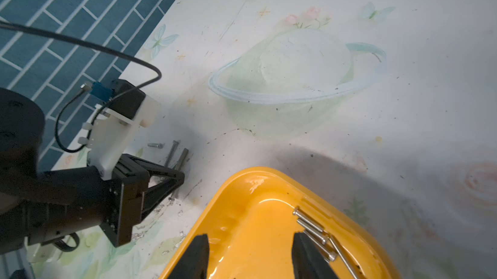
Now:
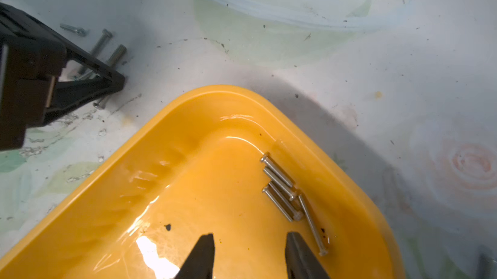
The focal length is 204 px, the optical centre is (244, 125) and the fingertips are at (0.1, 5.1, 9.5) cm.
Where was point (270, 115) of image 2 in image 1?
[285, 181]
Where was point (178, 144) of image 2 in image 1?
[231, 212]
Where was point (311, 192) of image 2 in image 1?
[338, 233]
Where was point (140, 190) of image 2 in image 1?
[210, 253]
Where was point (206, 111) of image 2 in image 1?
[245, 185]
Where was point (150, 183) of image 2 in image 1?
[216, 246]
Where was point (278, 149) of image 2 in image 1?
[304, 201]
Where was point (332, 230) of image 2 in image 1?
[362, 265]
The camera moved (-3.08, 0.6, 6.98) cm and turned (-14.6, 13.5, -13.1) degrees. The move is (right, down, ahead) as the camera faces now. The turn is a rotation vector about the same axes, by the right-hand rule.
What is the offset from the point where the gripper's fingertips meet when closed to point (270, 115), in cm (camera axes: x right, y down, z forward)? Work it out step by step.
In image 1: (285, 181)
Lens distortion: small
Without the rotation = (285, 181) rotated by (14.6, -13.5, 13.1) degrees = (229, 130)
Disparity in x = 229 − 270 = -41 px
Pixels from centre = 229 − 244 = -15 px
Depth = (focal length × move right − pixels from centre × move ahead) ÷ disparity = (204 × (-3.08) − (-15) × 6.98) ÷ (-41) = (-628.32 − (-104.7)) ÷ (-41) = -523.62 ÷ (-41) = 12.8 cm
Right of the camera = (x − centre x) × depth ÷ focal length = (270 − 244) × 12.8 ÷ 204 = 1.6 cm
Down from the camera = (y − centre y) × depth ÷ focal length = (115 − 125) × 12.8 ÷ 204 = -0.6 cm
Offset = (right, down, depth) − fingertips = (1.6, -0.6, 12.8) − (0.1, 5.1, 9.5) = (1.5, -5.7, 3.3) cm
Between the fingers? no
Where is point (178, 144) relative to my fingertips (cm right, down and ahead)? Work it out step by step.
In image 1: (231, 212)
Lens distortion: small
Without the rotation = (231, 212) rotated by (14.6, -13.5, 13.1) degrees = (170, 148)
Disparity in x = 170 − 178 = -8 px, too small to triangulate
Depth ≈ 16.8 cm
Right of the camera ≈ -5.4 cm
Down from the camera ≈ 1.4 cm
Offset = (right, down, depth) − fingertips = (-5.4, 1.4, 16.8) − (0.1, 5.1, 9.5) = (-5.5, -3.7, 7.3) cm
Between the fingers? no
